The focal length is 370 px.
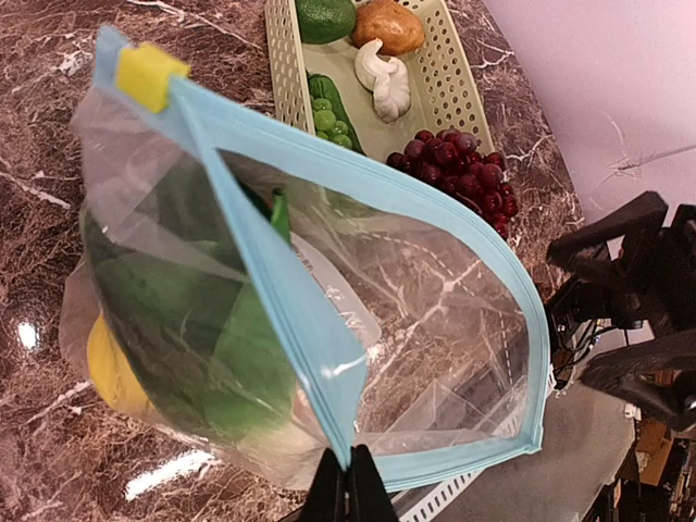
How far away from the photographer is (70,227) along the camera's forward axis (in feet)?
0.783

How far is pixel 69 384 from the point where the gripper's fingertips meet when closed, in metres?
0.248

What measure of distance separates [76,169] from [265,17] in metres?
0.248

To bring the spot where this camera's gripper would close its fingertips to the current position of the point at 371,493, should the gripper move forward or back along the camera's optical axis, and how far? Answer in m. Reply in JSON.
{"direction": "back", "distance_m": 0.025}

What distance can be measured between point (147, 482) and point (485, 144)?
44.4 cm

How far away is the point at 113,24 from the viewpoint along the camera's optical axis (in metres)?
0.265

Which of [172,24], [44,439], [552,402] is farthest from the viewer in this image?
[552,402]

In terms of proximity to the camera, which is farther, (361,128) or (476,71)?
(476,71)

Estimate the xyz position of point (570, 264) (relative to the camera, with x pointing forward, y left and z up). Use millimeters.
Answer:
(187, -134, -1)

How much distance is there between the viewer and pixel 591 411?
545 millimetres

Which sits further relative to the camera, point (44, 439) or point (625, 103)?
point (625, 103)

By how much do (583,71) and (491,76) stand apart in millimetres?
224

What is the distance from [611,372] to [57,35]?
0.476 meters

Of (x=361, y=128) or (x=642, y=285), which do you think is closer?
(x=642, y=285)

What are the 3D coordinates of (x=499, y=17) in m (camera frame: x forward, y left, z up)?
(0.608, -0.334, 0.505)

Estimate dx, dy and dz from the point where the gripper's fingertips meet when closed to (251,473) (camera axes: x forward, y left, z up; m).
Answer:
(0.183, 0.076, -0.124)

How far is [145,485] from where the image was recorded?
9.25 inches

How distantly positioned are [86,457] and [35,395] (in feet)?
0.205

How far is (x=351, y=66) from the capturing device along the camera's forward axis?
1.248 ft

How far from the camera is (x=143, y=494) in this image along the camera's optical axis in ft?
0.763

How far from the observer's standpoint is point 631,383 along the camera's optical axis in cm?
12.6

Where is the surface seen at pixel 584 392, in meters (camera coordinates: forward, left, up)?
(0.535, -0.436, -0.230)

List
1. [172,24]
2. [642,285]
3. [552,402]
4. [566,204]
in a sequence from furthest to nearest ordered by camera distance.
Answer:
[566,204]
[552,402]
[172,24]
[642,285]

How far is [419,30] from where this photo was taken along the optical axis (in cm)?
36.9

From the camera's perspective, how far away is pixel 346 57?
37.9 cm

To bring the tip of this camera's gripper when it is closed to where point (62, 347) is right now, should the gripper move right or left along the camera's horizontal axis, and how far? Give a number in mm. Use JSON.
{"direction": "left", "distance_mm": 212}
